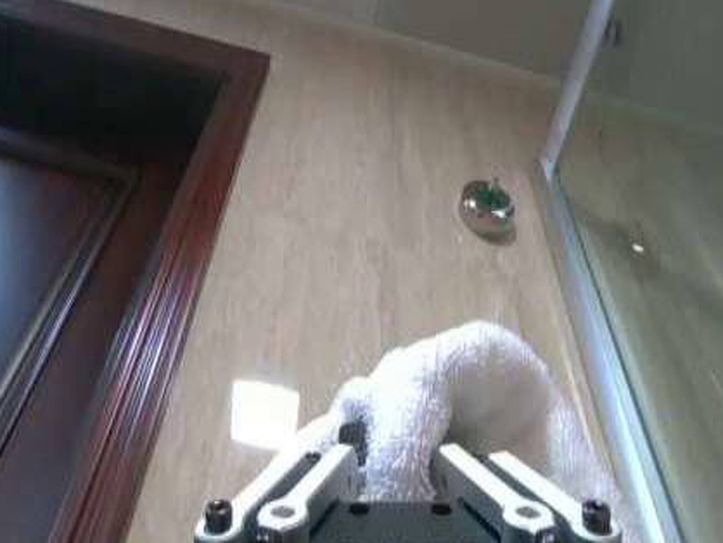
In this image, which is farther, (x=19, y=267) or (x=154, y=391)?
(x=19, y=267)

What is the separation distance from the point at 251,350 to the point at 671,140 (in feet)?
1.96

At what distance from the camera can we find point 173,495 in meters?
0.53

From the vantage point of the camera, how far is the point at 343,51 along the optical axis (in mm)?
1180

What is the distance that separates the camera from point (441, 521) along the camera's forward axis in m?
0.14

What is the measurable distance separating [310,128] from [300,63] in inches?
7.32

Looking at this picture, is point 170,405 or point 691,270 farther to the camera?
point 691,270

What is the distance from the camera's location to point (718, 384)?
2.017 ft

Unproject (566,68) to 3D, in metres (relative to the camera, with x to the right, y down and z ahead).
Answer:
(0.460, -0.343, 1.251)

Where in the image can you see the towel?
(450, 395)

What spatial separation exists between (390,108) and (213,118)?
0.34 m

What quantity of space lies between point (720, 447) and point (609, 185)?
37.2cm

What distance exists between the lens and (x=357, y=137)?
0.98m

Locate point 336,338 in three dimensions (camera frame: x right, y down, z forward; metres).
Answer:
(-0.031, 0.061, 0.693)

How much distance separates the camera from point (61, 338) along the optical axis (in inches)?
29.10

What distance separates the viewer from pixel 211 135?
883 millimetres

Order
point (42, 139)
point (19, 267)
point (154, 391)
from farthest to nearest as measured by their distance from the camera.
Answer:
1. point (42, 139)
2. point (19, 267)
3. point (154, 391)

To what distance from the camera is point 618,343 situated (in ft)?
2.42
